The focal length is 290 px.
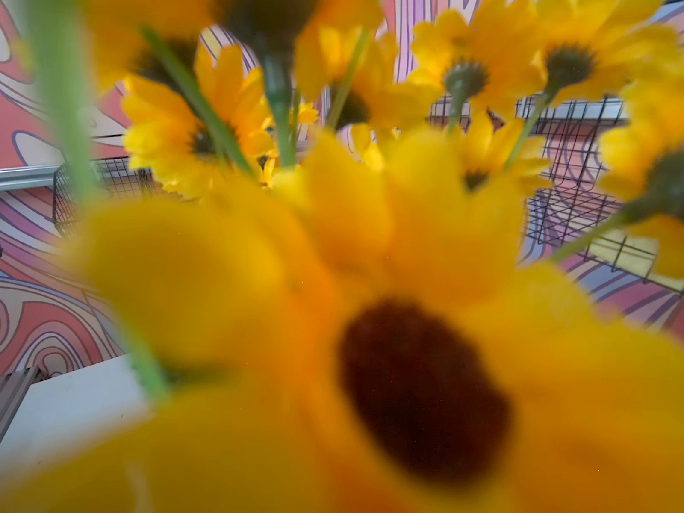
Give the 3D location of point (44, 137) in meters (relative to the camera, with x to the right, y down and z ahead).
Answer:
(-0.515, -0.191, 0.468)

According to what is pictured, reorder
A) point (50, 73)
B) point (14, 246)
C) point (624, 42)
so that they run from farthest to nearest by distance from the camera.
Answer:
point (14, 246) > point (624, 42) > point (50, 73)

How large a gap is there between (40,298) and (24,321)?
5.4cm

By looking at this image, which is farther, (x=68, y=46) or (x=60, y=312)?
(x=60, y=312)

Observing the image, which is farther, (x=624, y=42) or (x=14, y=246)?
(x=14, y=246)

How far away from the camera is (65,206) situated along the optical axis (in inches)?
19.97

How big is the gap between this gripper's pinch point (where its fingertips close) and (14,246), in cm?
74.2

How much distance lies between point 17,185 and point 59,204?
5.8 cm

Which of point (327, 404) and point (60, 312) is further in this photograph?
point (60, 312)

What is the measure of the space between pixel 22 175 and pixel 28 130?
71 millimetres

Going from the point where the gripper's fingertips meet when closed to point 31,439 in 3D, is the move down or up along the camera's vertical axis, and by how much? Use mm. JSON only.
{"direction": "down", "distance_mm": 234}

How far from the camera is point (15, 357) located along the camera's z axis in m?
0.558

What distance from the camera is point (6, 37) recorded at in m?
0.410

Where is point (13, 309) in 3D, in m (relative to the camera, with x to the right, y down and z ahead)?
(-0.651, 0.098, 0.534)

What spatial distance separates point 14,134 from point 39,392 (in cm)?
44.5

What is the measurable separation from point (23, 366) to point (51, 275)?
0.660 ft

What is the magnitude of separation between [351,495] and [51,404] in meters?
0.732

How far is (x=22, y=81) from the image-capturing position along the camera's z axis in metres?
0.432

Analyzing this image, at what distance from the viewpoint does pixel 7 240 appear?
0.500 m

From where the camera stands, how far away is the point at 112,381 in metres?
0.550

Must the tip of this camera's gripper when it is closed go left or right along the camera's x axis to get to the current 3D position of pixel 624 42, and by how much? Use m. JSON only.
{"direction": "right", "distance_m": 0.087}

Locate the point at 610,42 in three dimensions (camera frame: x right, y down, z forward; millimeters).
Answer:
(79, -59, 89)

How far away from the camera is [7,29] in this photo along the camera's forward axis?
40.8 cm

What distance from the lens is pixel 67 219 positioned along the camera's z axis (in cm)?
52.3

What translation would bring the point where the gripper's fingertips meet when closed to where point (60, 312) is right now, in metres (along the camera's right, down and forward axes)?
(-0.587, 0.060, 0.477)

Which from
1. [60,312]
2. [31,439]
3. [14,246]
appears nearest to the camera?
[31,439]

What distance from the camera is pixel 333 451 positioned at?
0.065 m
